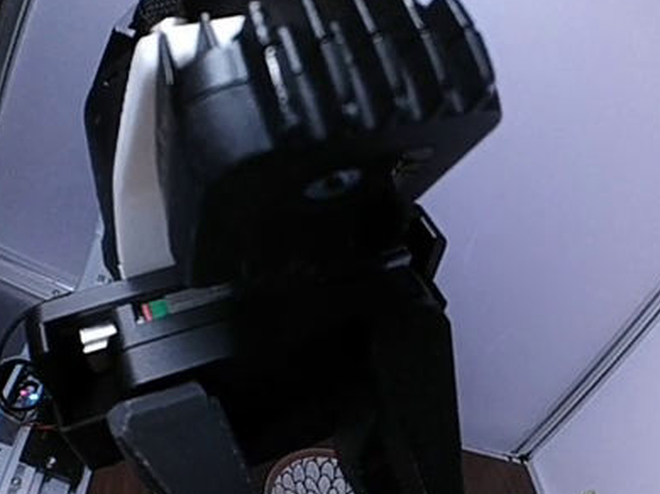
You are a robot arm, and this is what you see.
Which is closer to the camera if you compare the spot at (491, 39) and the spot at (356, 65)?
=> spot at (356, 65)
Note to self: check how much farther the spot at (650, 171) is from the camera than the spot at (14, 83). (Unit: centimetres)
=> 10.1
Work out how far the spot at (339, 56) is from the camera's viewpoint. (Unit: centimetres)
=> 5.0
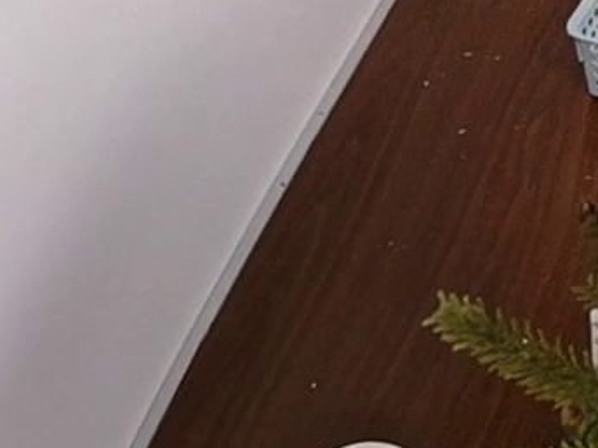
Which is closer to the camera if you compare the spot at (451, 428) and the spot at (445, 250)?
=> spot at (451, 428)
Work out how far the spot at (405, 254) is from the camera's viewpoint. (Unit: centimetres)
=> 50.9
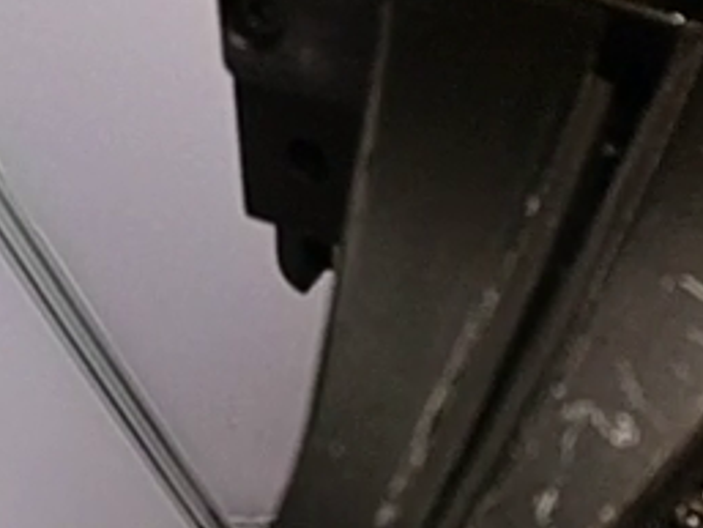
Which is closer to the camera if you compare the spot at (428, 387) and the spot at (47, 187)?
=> spot at (428, 387)
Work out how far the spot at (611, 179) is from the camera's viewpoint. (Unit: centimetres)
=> 7.2
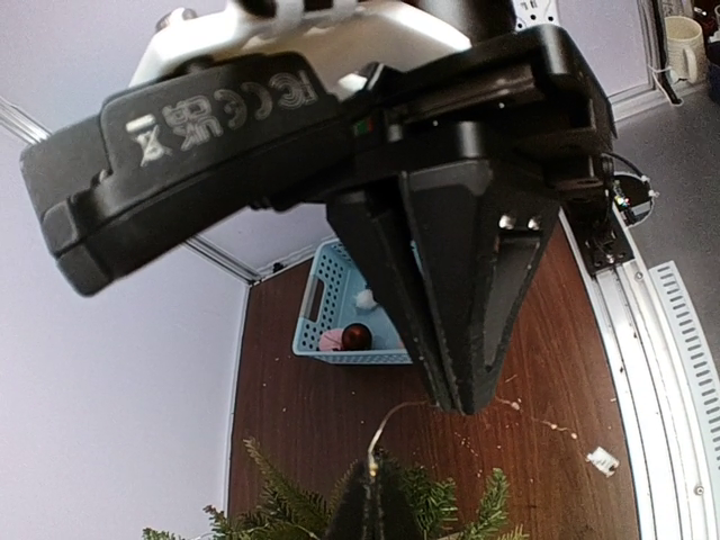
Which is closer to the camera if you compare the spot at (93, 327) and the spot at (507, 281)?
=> spot at (507, 281)
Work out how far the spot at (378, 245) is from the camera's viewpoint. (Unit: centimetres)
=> 10.7
